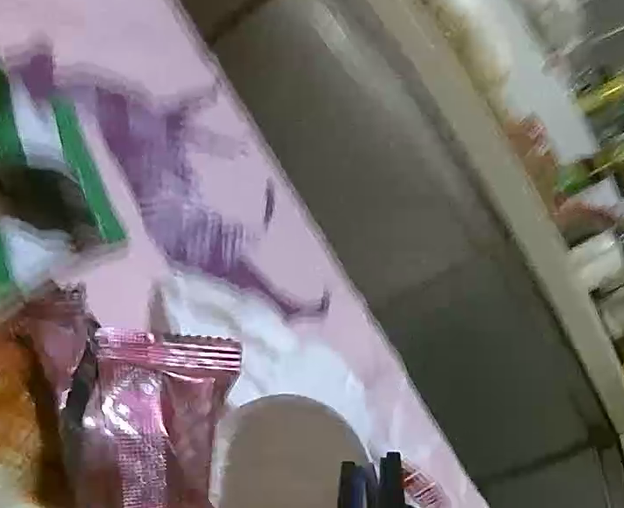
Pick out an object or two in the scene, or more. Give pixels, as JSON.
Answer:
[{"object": "pink snack wrapper", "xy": [152, 465]}, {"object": "white cup", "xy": [288, 465]}, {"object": "green-and-white wrapper", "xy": [35, 160]}]

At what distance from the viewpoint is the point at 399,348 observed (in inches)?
27.12

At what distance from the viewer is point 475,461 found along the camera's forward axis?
768 mm

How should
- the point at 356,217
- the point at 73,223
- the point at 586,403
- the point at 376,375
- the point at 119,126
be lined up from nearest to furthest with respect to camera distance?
the point at 73,223
the point at 119,126
the point at 376,375
the point at 356,217
the point at 586,403

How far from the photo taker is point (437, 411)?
28.78 inches

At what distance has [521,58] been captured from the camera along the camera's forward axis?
3.094 feet

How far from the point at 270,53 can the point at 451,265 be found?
32.0 cm

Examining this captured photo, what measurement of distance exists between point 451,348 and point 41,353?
0.623 meters

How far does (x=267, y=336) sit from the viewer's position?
0.232m

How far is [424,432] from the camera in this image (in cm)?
31.5

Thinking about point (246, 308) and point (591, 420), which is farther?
point (591, 420)

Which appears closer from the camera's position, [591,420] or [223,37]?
[223,37]

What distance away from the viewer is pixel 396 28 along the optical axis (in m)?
0.499

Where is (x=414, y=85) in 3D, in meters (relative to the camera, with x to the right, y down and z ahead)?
(0.101, -0.177, 0.527)

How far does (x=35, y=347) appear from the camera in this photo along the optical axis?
115 mm

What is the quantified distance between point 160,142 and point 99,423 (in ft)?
0.538

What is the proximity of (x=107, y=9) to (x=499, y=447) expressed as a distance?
30.01 inches

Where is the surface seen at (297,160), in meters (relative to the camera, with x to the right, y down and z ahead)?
(-0.017, -0.104, 0.586)
